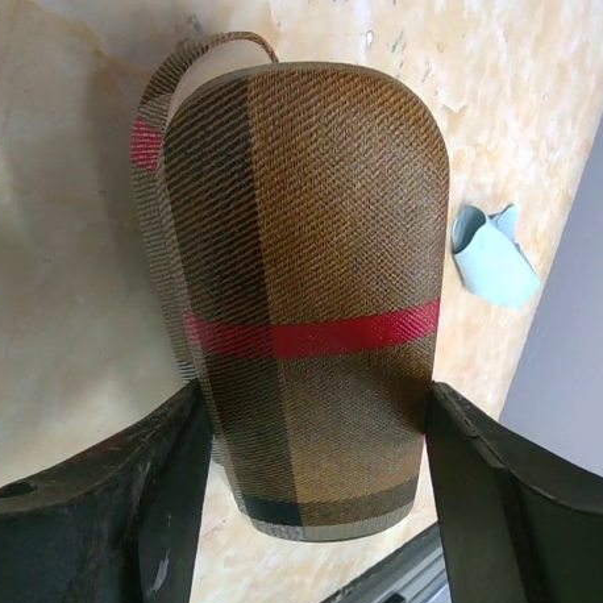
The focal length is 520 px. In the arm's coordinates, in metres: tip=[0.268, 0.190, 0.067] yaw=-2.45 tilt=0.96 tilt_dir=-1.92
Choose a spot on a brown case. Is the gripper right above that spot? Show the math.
Brown case: at (300, 224)
Spot straight below the gripper: (326, 390)
Offset right in the image ≈ -0.023 m
Offset up in the image ≈ 0.055 m
Image right, in the arm's axes = (cos(yaw), sin(yaw)) = (cos(-2.45), sin(-2.45)) = (-0.770, -0.638)
Image up, in the arm's axes = (-sin(yaw), cos(yaw)) = (0.638, -0.770)
Move = offset right × image right + offset up × image up = -0.023 × (-0.770, -0.638) + 0.055 × (0.638, -0.770) = (0.053, -0.028) m
New position = tip + move = (0.268, 0.190) + (0.053, -0.028) = (0.321, 0.162) m
Distance to move = √(0.053² + (-0.028)²) = 0.060 m
Lined up (within 0.02 m)? 0.060 ≥ 0.02, so no
